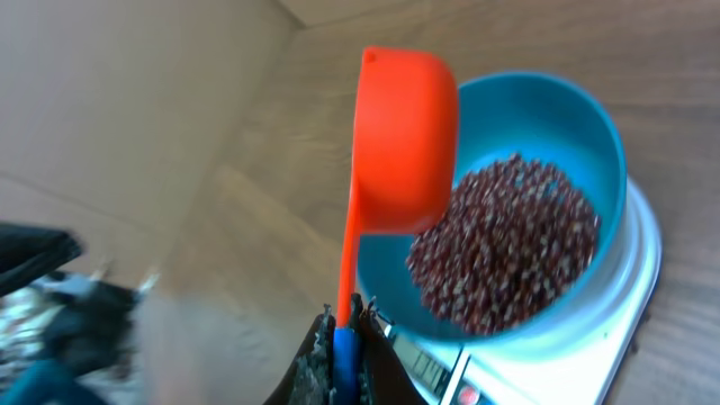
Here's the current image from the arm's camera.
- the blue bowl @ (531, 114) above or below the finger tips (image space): Above.
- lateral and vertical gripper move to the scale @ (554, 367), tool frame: Right by 4.5 inches / down by 4.2 inches.
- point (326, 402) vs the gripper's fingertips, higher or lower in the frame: Lower.
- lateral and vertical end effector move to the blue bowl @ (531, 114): Right by 4.4 inches / up by 1.0 inches.
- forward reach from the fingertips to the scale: 3.2 inches.
